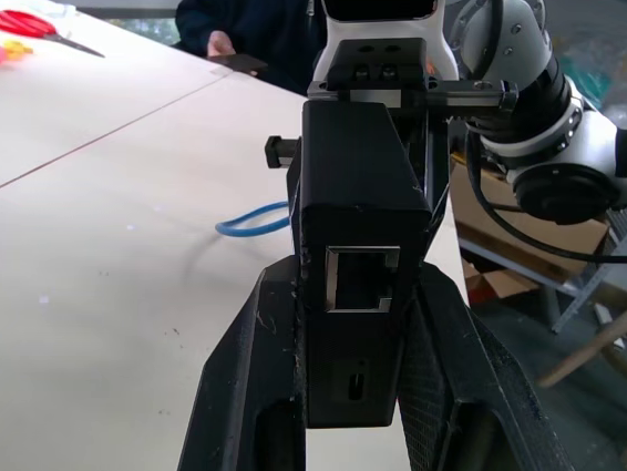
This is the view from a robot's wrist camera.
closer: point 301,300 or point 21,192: Point 301,300
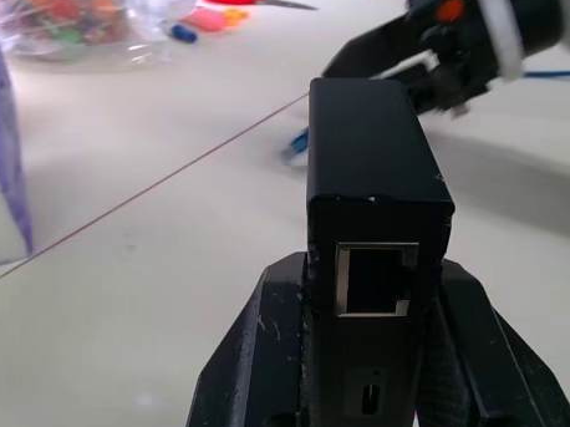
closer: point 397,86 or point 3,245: Point 397,86
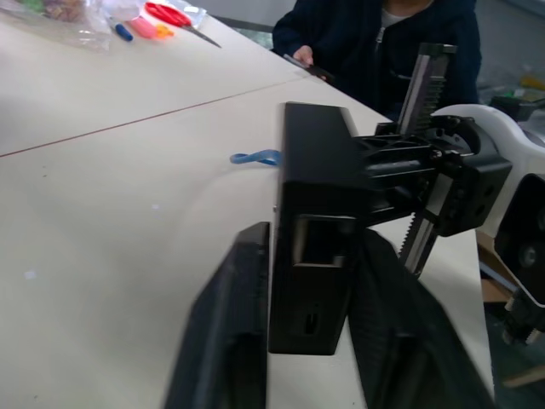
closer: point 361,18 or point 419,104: Point 419,104
